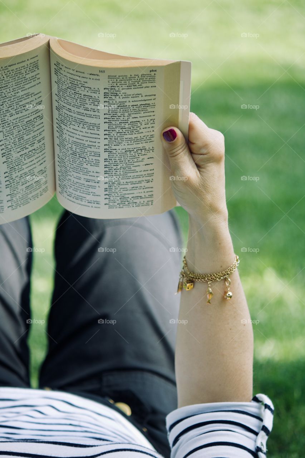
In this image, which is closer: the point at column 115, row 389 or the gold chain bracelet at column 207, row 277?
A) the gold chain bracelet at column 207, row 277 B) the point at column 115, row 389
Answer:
A
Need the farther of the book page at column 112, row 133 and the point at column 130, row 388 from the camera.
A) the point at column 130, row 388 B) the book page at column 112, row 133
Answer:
A
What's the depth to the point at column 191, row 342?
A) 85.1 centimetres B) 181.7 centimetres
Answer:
A
